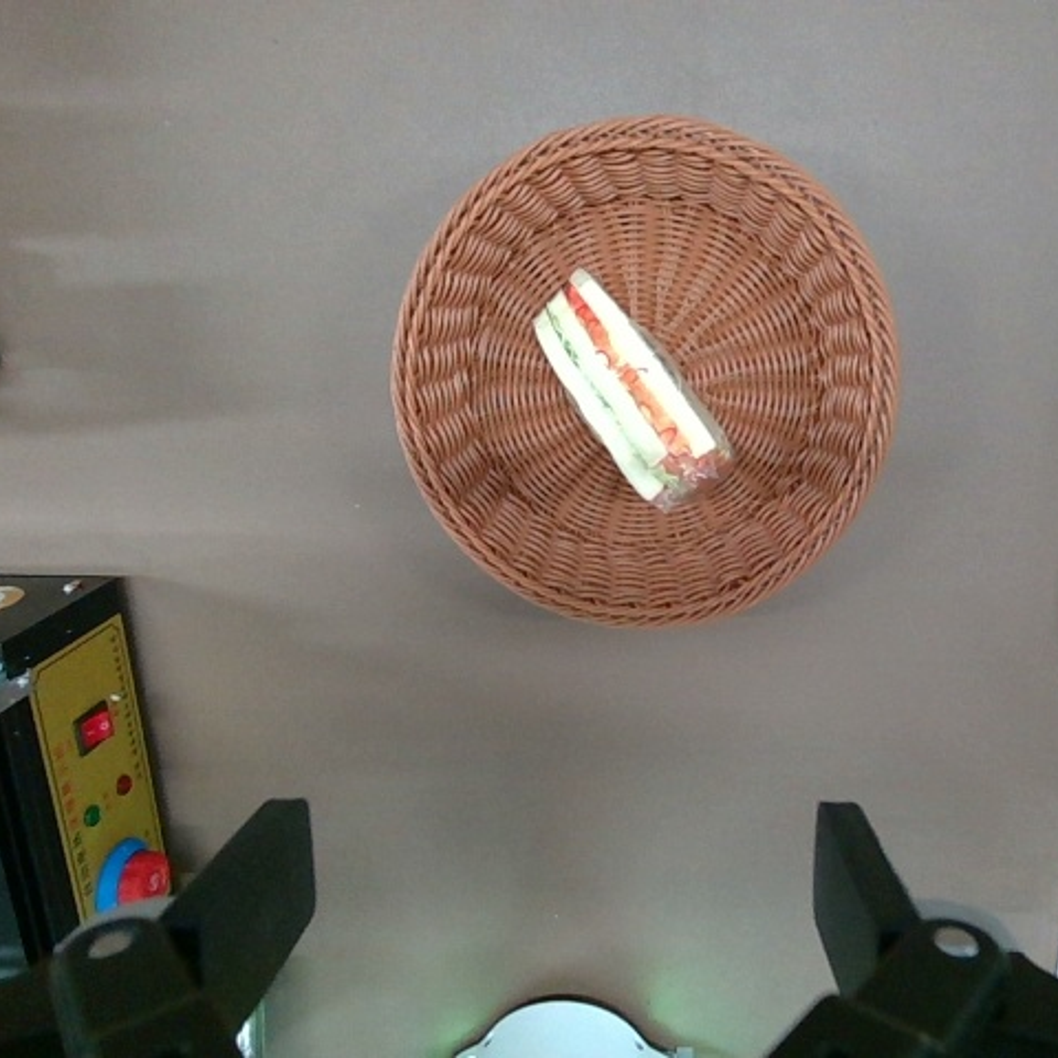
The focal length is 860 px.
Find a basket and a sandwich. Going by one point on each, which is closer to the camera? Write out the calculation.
Basket: at (805, 287), depth ≈ 51.1 cm
Sandwich: at (633, 391), depth ≈ 45.2 cm
Compare the depths: 45.2 < 51.1
Closer to the camera: sandwich
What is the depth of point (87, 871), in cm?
55.4
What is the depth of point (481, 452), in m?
0.547
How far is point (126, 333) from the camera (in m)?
0.547
